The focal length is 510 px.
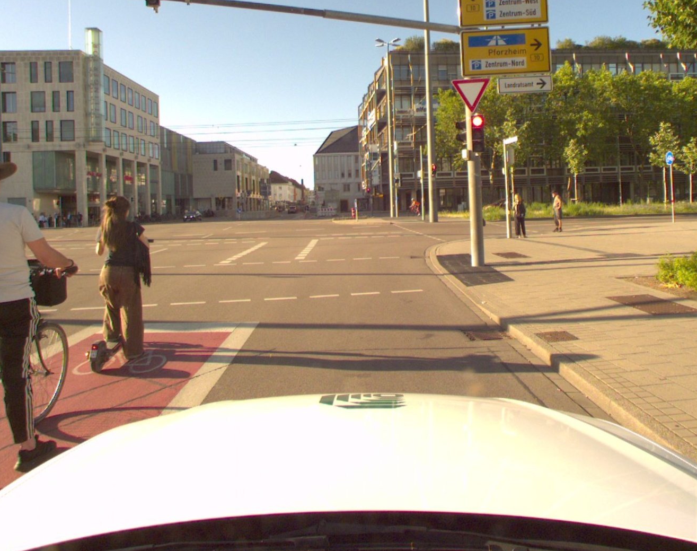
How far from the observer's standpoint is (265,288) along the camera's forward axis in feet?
29.9

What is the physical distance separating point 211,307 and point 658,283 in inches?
267

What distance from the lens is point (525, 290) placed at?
8092 mm

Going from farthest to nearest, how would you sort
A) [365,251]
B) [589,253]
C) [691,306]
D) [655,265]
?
[365,251] > [589,253] > [655,265] > [691,306]

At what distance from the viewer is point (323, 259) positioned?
13.5m

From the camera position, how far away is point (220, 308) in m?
7.53

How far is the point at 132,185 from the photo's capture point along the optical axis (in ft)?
250

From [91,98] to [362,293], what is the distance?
6425 cm

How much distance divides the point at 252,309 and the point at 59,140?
64442 millimetres

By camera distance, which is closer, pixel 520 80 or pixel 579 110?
pixel 520 80

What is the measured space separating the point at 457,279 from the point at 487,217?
2132 cm

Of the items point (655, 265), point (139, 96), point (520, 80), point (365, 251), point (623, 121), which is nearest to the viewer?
point (655, 265)

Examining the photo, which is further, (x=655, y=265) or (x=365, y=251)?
(x=365, y=251)

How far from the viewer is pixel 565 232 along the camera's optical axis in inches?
790

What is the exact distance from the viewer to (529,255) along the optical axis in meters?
12.7

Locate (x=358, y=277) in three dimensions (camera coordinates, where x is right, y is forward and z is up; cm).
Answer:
(20, 1018, -2)

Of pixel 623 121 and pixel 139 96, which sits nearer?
pixel 623 121

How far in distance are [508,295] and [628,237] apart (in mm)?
10565

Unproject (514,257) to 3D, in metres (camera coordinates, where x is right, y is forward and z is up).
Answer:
(3.98, 12.37, 0.42)

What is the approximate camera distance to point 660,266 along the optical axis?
8155 mm

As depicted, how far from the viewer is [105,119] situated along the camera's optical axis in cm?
6637

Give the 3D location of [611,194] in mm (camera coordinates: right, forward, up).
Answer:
(37013, 71131, 11268)

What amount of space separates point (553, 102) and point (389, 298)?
5774 cm
